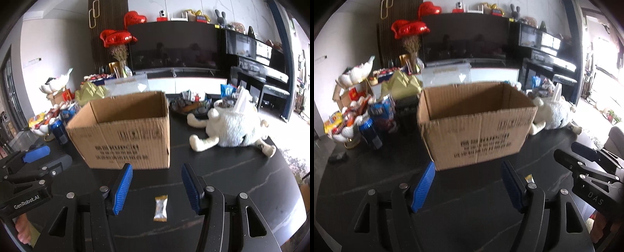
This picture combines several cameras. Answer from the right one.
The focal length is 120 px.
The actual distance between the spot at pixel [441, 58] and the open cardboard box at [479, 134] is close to 1551 mm.
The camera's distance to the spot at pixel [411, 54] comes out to 1167 mm.
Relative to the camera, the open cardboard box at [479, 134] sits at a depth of 220 mm.
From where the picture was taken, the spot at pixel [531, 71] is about 1621 mm away.
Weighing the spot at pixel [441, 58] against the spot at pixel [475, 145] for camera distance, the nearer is the spot at pixel [475, 145].
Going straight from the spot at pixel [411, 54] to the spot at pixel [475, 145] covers 1556 mm.
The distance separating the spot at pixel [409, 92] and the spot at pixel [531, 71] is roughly 1993 mm.
